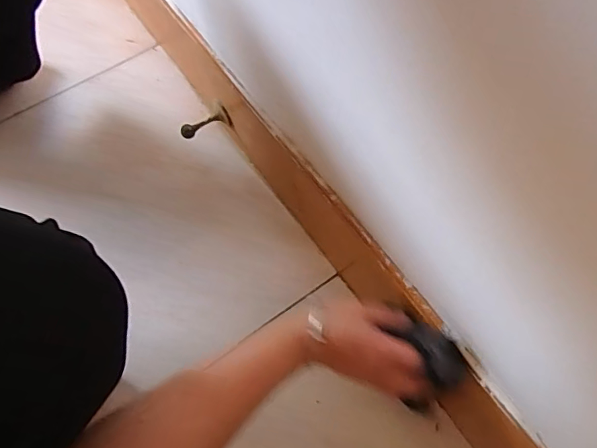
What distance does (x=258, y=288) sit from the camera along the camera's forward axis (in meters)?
0.605

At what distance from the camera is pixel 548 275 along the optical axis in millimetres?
384

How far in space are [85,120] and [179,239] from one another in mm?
262

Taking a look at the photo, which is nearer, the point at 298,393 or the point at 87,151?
the point at 298,393

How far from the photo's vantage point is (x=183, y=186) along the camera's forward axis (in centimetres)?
68.3

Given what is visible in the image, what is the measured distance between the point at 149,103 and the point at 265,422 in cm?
50.7

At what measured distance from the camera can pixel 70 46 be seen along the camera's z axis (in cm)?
80.7

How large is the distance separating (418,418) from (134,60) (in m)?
0.685

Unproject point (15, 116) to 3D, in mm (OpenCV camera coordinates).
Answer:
(-431, -164, 731)

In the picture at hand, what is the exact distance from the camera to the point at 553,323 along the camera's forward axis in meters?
0.378

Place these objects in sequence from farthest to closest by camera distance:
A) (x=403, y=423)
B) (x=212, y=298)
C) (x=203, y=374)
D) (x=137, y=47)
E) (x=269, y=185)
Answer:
1. (x=137, y=47)
2. (x=269, y=185)
3. (x=212, y=298)
4. (x=403, y=423)
5. (x=203, y=374)

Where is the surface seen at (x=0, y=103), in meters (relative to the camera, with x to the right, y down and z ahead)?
(-0.456, -0.184, 0.736)

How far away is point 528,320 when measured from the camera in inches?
15.27

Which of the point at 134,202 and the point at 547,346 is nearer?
the point at 547,346

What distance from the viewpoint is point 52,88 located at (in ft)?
2.479

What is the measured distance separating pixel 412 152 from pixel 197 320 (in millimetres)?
338

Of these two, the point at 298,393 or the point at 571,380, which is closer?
the point at 571,380

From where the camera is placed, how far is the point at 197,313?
1.950 ft

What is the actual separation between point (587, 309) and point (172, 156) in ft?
1.853

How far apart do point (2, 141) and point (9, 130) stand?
23 mm

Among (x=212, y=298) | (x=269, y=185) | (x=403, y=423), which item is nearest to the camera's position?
(x=403, y=423)

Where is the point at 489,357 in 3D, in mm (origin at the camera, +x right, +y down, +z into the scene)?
(168, 117, 400)

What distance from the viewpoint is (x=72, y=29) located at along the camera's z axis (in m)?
0.821
